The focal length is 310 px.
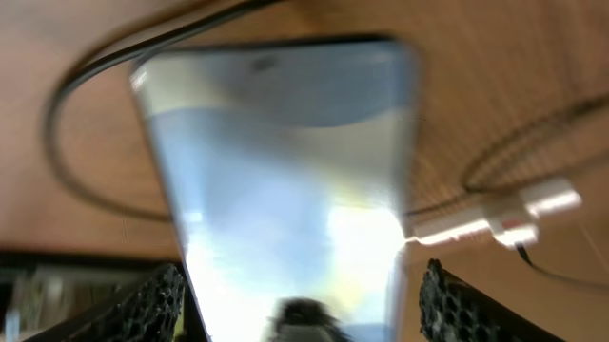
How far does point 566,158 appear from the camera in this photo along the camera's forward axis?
330 mm

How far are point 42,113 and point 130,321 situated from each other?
5.75 inches

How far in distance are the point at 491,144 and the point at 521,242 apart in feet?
0.726

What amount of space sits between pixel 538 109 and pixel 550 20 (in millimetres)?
96

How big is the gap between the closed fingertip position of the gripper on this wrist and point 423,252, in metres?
0.694

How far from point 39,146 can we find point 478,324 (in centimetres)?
23.2

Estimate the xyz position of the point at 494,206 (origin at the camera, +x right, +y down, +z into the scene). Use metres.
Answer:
(0.256, 0.048, 0.417)

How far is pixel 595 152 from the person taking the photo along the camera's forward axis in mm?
328

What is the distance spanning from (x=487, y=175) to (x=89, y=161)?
367mm

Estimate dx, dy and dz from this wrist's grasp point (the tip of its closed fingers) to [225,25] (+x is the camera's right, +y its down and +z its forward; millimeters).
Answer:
(-33, -96, 36)

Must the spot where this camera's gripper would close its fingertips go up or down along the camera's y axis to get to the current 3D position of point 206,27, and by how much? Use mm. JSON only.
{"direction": "up", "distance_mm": 95}

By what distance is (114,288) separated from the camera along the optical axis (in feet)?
1.313

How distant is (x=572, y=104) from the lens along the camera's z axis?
0.234m

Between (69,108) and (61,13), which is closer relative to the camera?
(61,13)

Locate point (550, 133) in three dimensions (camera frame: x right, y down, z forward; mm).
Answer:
(218, -34, 273)

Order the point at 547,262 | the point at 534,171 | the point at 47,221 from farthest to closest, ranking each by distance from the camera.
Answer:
the point at 547,262, the point at 534,171, the point at 47,221

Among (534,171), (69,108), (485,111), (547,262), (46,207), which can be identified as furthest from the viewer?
(547,262)

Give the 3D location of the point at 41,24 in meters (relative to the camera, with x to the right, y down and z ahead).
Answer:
(-0.103, -0.057, 0.119)

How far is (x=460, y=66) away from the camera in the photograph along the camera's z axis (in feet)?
0.580

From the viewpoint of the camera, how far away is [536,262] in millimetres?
702

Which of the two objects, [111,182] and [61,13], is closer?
[61,13]

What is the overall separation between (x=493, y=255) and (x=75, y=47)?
87.8cm

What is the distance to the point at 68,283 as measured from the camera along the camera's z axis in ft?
1.174

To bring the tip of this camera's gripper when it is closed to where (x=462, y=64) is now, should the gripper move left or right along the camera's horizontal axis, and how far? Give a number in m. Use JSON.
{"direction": "right", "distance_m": 0.091}

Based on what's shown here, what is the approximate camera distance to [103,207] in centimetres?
26.2

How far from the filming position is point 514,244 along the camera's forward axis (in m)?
0.413

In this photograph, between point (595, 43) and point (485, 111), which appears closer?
point (595, 43)
